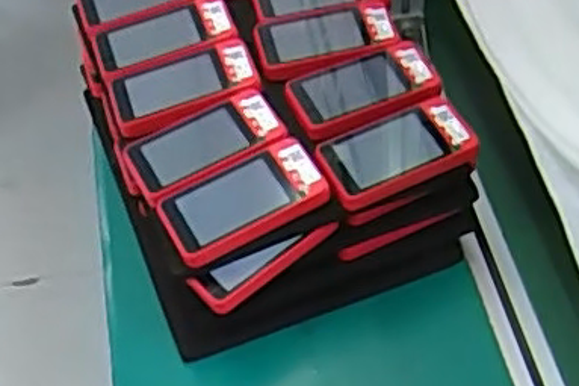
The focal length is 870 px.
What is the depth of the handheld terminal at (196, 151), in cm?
69.5
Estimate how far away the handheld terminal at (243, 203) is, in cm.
66.1
